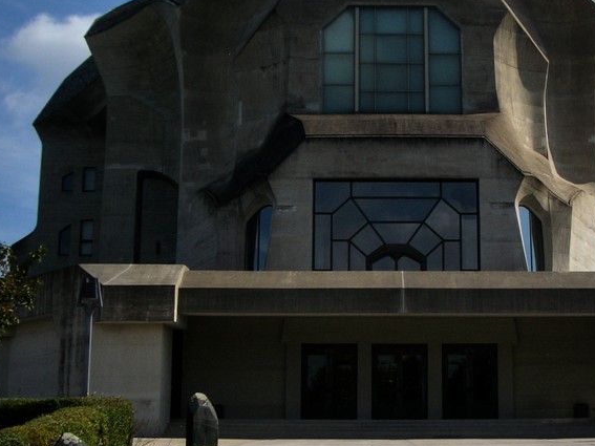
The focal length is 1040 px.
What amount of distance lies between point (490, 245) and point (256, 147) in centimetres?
923

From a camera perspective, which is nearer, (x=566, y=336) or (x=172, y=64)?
(x=566, y=336)

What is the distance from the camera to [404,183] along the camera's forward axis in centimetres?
3456

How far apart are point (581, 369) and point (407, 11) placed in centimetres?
1415

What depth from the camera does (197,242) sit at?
124 ft

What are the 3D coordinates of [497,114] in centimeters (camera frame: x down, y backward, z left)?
(-375, -3555, -695)

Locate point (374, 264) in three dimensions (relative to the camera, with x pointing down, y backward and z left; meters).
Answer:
(1.37, -33.90, -2.51)

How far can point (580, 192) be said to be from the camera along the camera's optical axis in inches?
1447

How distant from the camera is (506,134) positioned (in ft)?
117

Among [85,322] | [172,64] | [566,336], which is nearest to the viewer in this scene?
[85,322]

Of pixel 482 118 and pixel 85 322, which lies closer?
pixel 85 322

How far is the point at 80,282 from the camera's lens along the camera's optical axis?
95.3 feet

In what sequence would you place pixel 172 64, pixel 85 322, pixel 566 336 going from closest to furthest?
pixel 85 322 → pixel 566 336 → pixel 172 64

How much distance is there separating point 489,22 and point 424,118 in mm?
4521

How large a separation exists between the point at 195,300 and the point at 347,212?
24.8 feet

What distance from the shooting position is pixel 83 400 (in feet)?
55.7

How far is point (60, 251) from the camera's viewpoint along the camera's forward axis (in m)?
50.4

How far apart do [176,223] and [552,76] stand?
56.3 feet

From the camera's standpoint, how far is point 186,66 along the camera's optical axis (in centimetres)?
3968

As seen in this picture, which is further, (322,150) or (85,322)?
(322,150)

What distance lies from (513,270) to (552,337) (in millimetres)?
2478

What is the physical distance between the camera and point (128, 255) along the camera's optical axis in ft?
146

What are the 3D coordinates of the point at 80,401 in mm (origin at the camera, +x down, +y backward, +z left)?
(2861, -17023, 3473)
